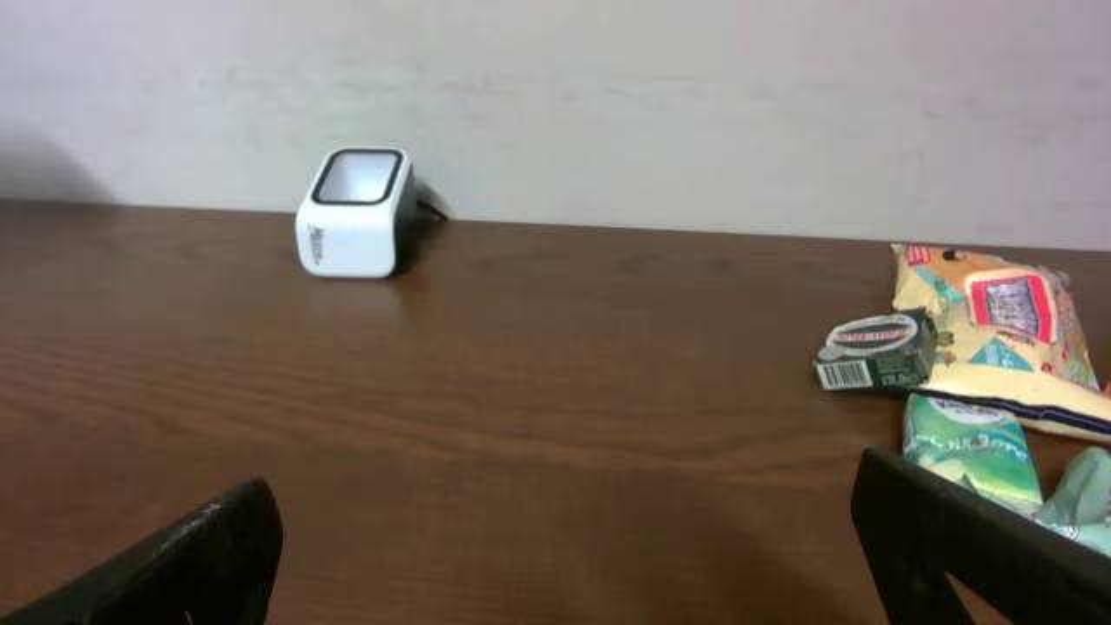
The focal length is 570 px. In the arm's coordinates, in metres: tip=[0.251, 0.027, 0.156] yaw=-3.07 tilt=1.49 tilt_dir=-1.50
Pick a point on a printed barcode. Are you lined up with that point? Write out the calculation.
Printed barcode: pixel (844, 375)
Going straight down, the gripper lands: below the image
Gap right in the image ≈ 0.189 m
Gap up in the image ≈ 0.232 m
Image right, in the arm's axes = (cos(yaw), sin(yaw)) = (cos(-3.07), sin(-3.07)) = (-0.997, -0.072)
Image up, in the arm's axes = (-sin(yaw), cos(yaw)) = (0.072, -0.997)
Move = gap right · image right + gap up · image up = 0.189 · (-0.997, -0.072) + 0.232 · (0.072, -0.997) = (-0.172, -0.245) m
Target = tip + move = (0.251, 0.027) + (-0.172, -0.245) = (0.079, -0.218) m
Length of the move = √((-0.172)² + (-0.245)²) = 0.299 m
Lined up (within 0.02 m)? 0.299 ≥ 0.02, so no
